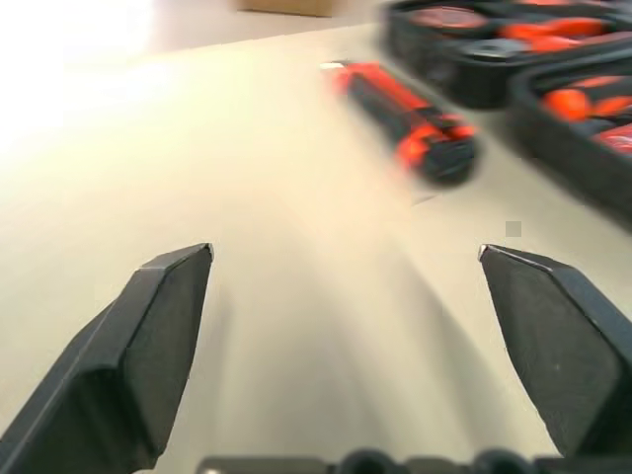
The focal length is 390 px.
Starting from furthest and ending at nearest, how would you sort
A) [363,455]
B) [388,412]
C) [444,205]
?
[444,205]
[388,412]
[363,455]

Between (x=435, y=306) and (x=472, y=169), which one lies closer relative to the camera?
(x=435, y=306)

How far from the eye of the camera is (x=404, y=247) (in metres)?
0.153

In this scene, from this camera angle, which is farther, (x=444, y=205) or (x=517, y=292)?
(x=444, y=205)

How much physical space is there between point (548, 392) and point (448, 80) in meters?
0.197

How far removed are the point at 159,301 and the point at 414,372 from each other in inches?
3.18

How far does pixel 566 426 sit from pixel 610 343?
0.020 metres

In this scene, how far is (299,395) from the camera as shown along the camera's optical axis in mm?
112

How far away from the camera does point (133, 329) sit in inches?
2.45

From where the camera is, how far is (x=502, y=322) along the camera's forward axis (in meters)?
0.093

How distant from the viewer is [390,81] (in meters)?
0.215

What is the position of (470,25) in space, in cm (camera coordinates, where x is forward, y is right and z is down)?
(25.0, 10.0, -13.8)

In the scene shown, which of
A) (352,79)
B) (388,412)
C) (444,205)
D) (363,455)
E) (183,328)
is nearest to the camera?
(363,455)

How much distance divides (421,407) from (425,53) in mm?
208

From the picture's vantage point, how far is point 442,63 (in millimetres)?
224

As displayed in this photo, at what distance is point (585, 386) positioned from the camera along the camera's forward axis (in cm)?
6.5

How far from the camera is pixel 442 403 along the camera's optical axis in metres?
0.112

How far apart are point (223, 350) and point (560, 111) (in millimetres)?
189

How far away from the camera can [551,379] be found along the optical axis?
74mm

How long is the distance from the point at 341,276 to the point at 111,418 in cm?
9.2

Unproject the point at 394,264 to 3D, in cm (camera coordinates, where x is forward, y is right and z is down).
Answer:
(14.7, 2.9, 1.0)

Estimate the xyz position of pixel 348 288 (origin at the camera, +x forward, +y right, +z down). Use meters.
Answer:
(0.139, 0.011, 0.018)

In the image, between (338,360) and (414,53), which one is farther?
(414,53)
